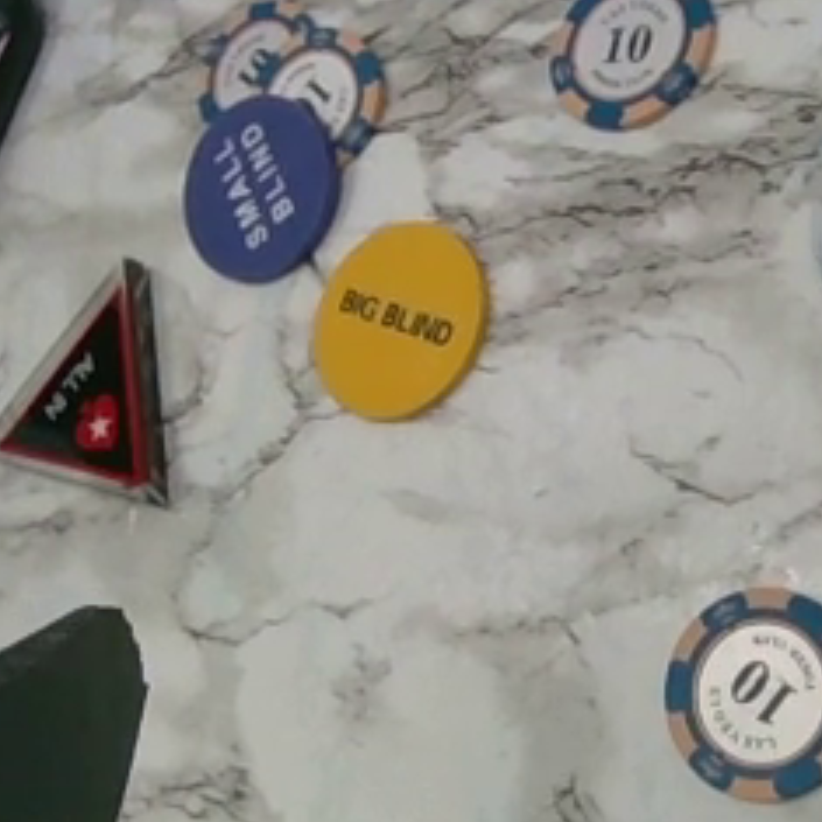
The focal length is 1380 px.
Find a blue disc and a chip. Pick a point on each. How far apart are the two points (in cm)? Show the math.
Blue disc: pixel (264, 173), depth ≈ 34.5 cm
Chip: pixel (764, 676), depth ≈ 26.0 cm
Offset in the image plane ≈ 16.1 cm
Depth offset = 34.5 − 26.0 = 8.5 cm
Distance = √(offset in the image plane² + depth offset²) = √(16.1² + 8.5²) = 18.2 cm
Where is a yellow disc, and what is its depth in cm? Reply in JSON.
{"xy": [404, 302], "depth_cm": 32.0}
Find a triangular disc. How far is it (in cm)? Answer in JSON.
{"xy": [85, 417], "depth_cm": 35.7}
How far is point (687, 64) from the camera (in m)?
0.302
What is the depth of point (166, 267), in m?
0.366
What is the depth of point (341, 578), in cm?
31.5
